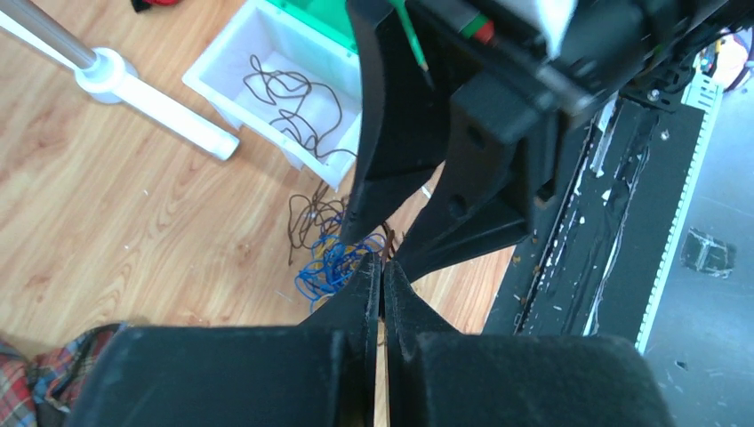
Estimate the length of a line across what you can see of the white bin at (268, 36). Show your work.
Actual size ≈ 12.4 cm
Edges: (259, 134), (323, 33)
Size in pixels = √((323 − 259)² + (134 − 33)²) = 120 px
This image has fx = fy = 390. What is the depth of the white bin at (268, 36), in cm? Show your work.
Distance from the camera = focal length × actual size / size in pixels = 390 × 12.4 / 120 = 40.3 cm
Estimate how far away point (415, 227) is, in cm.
15.6
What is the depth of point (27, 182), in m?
0.436
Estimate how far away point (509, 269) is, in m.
0.436
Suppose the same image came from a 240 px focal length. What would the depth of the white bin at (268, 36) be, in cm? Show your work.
Distance from the camera = focal length × actual size / size in pixels = 240 × 12.4 / 120 = 24.8 cm
